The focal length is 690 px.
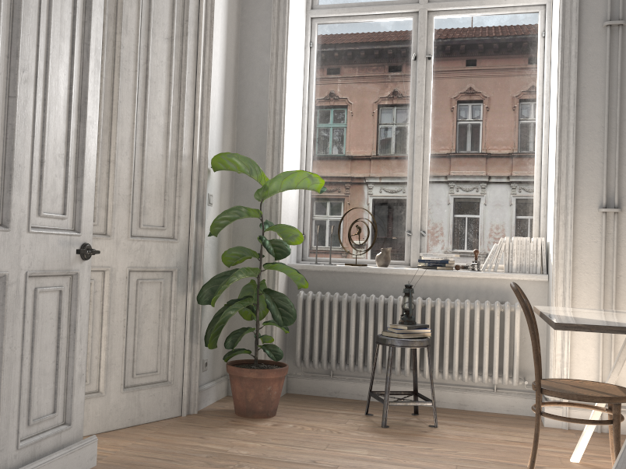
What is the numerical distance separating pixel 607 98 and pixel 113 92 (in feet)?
9.73

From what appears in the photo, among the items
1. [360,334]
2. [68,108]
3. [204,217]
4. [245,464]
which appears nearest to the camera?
[68,108]

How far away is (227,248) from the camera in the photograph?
4.84 m

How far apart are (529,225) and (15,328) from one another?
355 cm

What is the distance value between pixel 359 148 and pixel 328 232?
0.68 meters

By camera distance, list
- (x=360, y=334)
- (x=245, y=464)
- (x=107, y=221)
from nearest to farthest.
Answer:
(x=245, y=464) → (x=107, y=221) → (x=360, y=334)

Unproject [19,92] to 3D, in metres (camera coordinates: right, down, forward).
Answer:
(-1.13, -0.55, 2.61)

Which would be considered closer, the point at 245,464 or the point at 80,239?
the point at 80,239

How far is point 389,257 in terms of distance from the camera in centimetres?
493

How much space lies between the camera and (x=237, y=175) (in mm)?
4905

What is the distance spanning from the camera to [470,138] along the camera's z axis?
504 centimetres

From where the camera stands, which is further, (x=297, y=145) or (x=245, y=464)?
(x=297, y=145)

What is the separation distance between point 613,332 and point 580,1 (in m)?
2.55

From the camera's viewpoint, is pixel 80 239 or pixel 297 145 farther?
pixel 297 145

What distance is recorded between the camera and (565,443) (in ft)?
13.0

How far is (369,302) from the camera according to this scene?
15.6 feet

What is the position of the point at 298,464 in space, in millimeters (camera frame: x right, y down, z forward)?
(-70, 1108, 3324)

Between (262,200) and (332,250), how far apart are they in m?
1.06

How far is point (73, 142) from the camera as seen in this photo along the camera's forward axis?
9.90ft

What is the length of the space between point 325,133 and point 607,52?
2005 millimetres

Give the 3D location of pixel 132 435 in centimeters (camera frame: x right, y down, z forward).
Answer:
(-97, 108, 368)

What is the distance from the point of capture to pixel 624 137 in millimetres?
4331

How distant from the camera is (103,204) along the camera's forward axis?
3.72m
